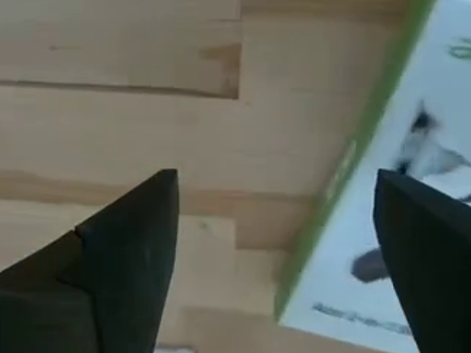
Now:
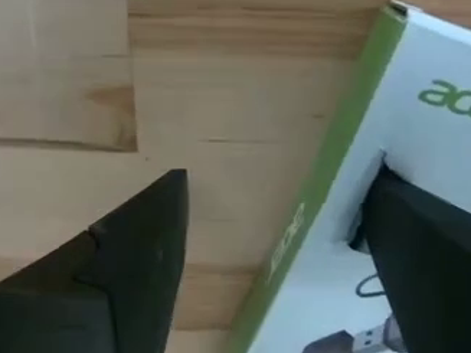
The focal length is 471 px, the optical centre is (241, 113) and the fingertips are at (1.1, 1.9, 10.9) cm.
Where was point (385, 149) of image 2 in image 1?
[422, 96]
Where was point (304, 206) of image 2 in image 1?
[356, 144]
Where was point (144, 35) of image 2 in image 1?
[253, 4]
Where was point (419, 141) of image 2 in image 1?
[448, 88]
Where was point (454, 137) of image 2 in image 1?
out of view
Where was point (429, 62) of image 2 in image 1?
[457, 25]
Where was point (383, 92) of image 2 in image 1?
[421, 50]
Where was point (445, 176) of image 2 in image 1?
out of view
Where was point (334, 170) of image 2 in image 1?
[379, 116]
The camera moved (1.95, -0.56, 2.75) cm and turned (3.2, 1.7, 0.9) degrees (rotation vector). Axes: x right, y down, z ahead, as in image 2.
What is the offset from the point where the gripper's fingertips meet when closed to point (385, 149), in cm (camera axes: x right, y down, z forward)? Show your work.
Match in image 1: (422, 96)
Lens distortion: small
Corrected for the turn = (422, 96) rotated by (-3.2, -1.7, -0.9) degrees = (406, 120)
Parallax in y = 120 - 149 = -29 px
Pixels from centre = 120 - 113 = 7 px
Depth = (focal length × move down - pixels from centre × move ahead) / parallax = (471 × (-0.56) - 7 × 2.75) / (-29) = (-263.76 - 19.25) / (-29) = -283.01 / (-29) = 9.8 cm
Right of the camera = (x - centre x) × depth / focal length = (385 - 241) × 9.8 / 471 = 3.0 cm
Down from the camera = (y - centre y) × depth / focal length = (149 - 113) × 9.8 / 471 = 0.7 cm
From the fingertips = (right, down, depth) - fingertips = (3.0, 0.7, 9.8) - (1.1, 1.9, 10.9) = (1.9, -1.2, -1.1) cm
Between the fingers? maybe
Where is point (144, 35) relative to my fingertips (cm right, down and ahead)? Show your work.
Match in image 1: (253, 4)
Lens distortion: small
Corrected for the turn = (253, 4) rotated by (-3.2, -1.7, -0.9) degrees = (237, 31)
Parallax in x = 237 - 144 = 93 px
Pixels from centre = 237 - 241 = -4 px
Depth = (focal length × move right - pixels from centre × move ahead) / parallax = (471 × 1.95 - (-4) × 2.75) / 93 = (918.45 - (-11)) / 93 = 929.45 / 93 = 10.0 cm
Right of the camera = (x - centre x) × depth / focal length = (144 - 241) × 10.0 / 471 = -2.1 cm
Down from the camera = (y - centre y) × depth / focal length = (35 - 113) × 10.0 / 471 = -1.7 cm
From the fingertips = (right, down, depth) - fingertips = (-2.1, -1.7, 10.0) - (1.1, 1.9, 10.9) = (-3.2, -3.6, -0.9) cm
Between the fingers? no
